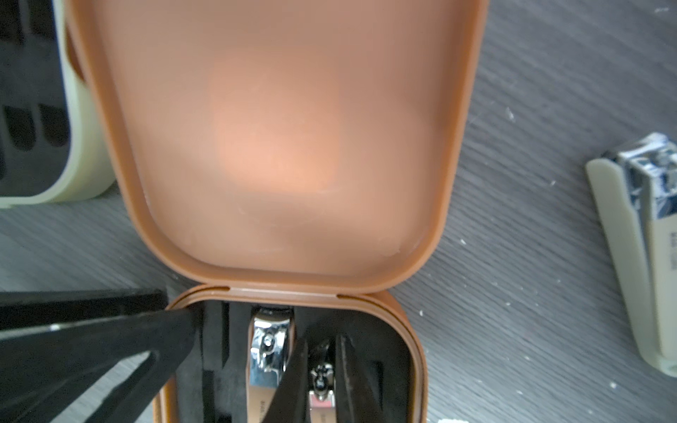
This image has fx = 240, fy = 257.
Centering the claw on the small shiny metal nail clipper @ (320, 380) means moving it 4 mm left and 3 mm down.
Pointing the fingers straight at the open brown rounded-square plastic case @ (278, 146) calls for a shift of 17 mm left and 72 mm up.
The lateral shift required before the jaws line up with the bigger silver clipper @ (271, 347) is 23 mm left.
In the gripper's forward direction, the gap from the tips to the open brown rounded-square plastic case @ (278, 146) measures 13 mm.
